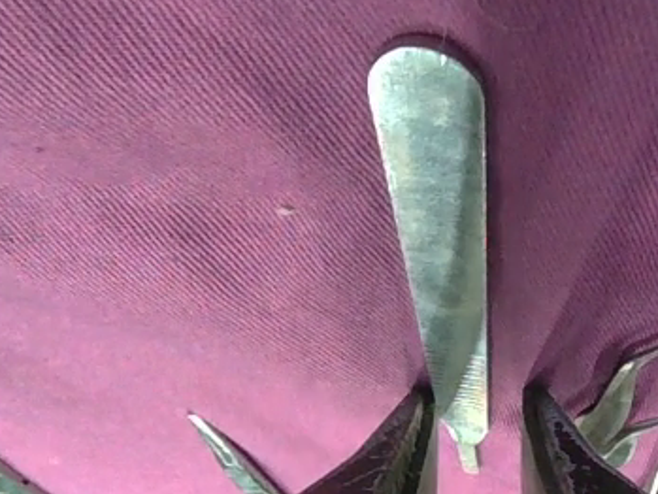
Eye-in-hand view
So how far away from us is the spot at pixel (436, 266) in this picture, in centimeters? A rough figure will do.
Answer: 10 centimeters.
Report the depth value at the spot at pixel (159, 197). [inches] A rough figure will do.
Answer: 4 inches.
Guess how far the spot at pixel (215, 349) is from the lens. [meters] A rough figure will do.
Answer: 0.13 meters.
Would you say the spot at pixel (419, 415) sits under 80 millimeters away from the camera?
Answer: No.
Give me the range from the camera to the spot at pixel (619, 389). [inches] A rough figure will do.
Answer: 5 inches.
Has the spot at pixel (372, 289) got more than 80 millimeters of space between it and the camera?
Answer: Yes.
